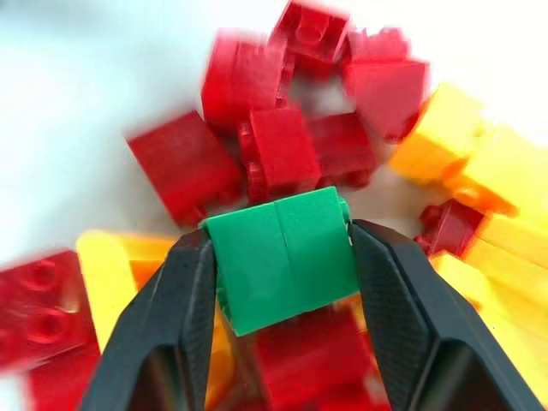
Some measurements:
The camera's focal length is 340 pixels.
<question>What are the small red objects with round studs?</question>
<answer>Toy building bricks</answer>
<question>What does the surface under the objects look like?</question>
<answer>A pale, whitish surface</answer>
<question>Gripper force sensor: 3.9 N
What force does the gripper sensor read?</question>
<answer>3.9 N</answer>
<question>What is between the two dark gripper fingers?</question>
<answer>A green block</answer>
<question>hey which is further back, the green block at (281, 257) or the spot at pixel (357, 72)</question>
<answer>In terms of distance to the camera, between the green block at (281, 257) and the spot at pixel (357, 72) the larger belongs to the spot at pixel (357, 72).</answer>
